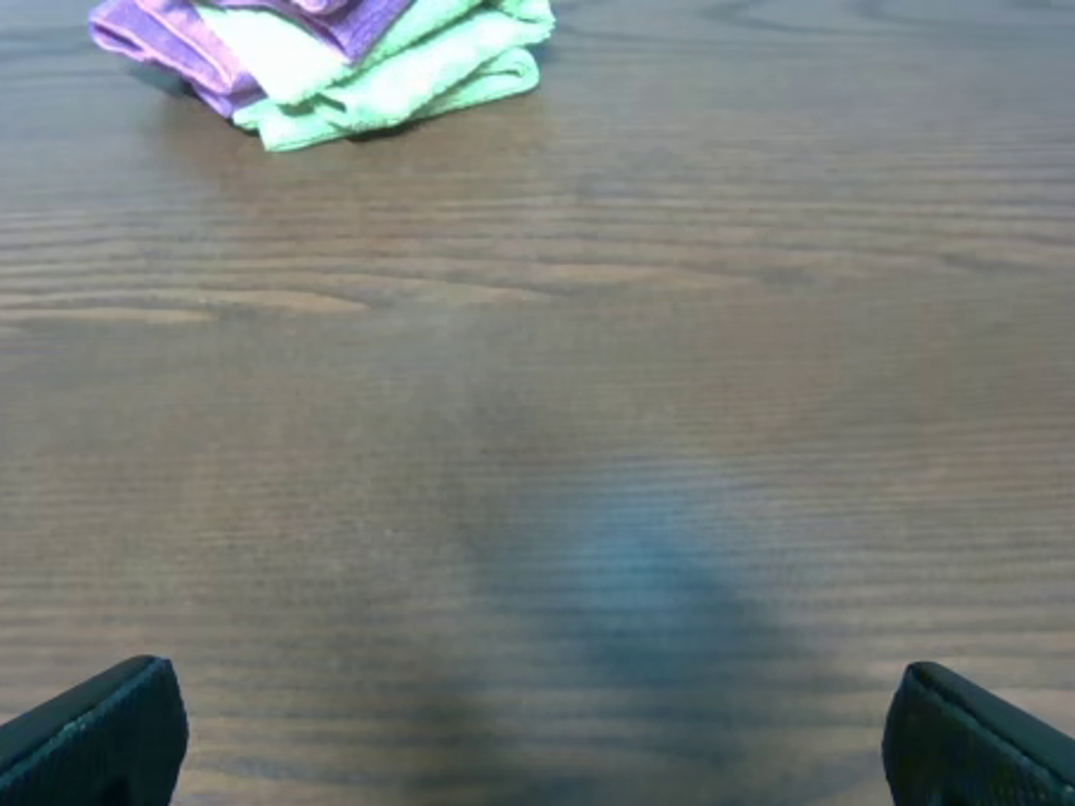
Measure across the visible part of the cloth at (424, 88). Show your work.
Actual size ≈ 14.8 cm
Edge pixels: (254, 129), (534, 63)
Size in pixels = √((534 − 254)² + (129 − 63)²) = 288 px
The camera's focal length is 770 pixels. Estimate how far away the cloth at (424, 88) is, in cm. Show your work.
Depth = focal length × actual size / size in pixels = 770 × 14.8 / 288 = 39.6 cm
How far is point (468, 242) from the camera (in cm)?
33.3
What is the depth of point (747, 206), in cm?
34.6
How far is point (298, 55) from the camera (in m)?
0.350
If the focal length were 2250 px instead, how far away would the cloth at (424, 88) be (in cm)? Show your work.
Depth = focal length × actual size / size in pixels = 2250 × 14.8 / 288 = 115.6 cm
